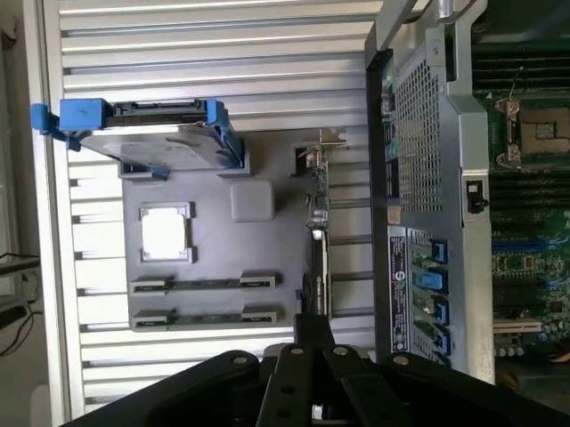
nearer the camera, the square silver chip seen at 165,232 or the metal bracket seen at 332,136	The metal bracket
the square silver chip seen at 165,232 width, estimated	4.8 cm
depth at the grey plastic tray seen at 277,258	37.0 cm
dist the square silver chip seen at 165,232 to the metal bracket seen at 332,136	20.2 cm
